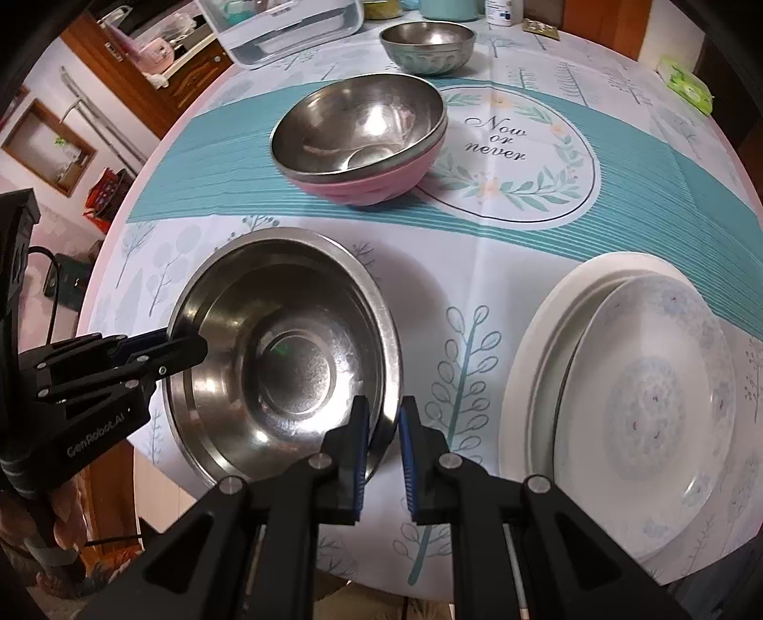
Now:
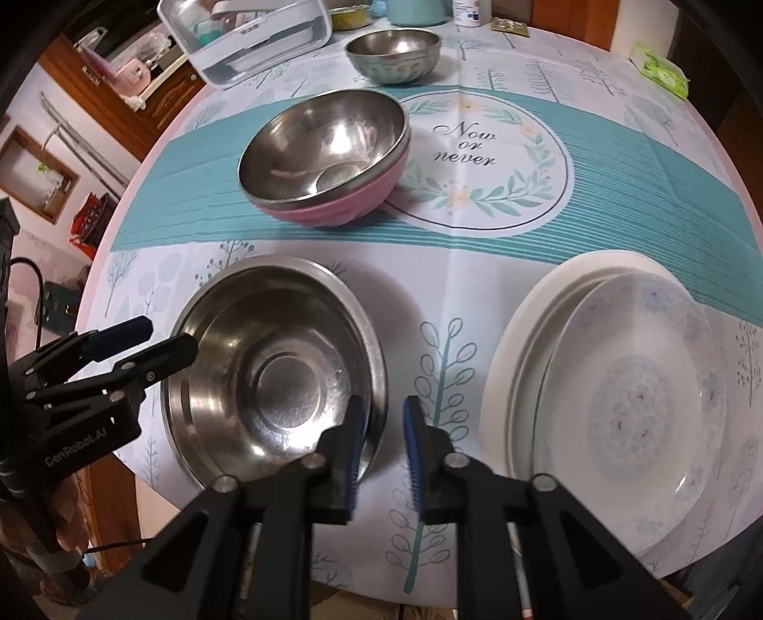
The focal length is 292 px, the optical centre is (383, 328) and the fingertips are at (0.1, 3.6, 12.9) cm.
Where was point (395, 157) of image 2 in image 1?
[431, 142]
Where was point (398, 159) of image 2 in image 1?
[434, 145]
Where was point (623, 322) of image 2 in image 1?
[643, 322]
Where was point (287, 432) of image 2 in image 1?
[294, 417]
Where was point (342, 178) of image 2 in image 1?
[374, 159]
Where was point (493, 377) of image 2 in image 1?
[517, 367]
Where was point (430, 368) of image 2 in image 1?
[454, 353]
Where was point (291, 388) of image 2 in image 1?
[299, 370]
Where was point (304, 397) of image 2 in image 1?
[312, 380]
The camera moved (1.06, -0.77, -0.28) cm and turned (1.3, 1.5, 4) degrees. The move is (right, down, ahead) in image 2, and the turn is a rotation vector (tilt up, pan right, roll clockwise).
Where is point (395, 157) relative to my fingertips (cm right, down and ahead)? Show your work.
Same point in image 1: (431, 142)
Lens distortion: too large to triangulate
Depth ≈ 14.8 cm
Right of the camera ≈ 0.7 cm
Down from the camera ≈ -9.9 cm
Offset = (right, down, depth) - fingertips = (0.7, -9.9, 14.8) - (0.1, 3.6, 12.9) = (0.6, -13.5, 1.9) cm
Would the fingertips close on that exact spot? no
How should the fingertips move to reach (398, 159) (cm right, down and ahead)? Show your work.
Same point in image 1: (434, 145)
Lens distortion: too large to triangulate
Depth ≈ 15.3 cm
Right of the camera ≈ 0.9 cm
Down from the camera ≈ -10.1 cm
Offset = (right, down, depth) - fingertips = (0.9, -10.1, 15.3) - (0.1, 3.6, 12.9) = (0.8, -13.7, 2.4) cm
Would the fingertips close on that exact spot? no
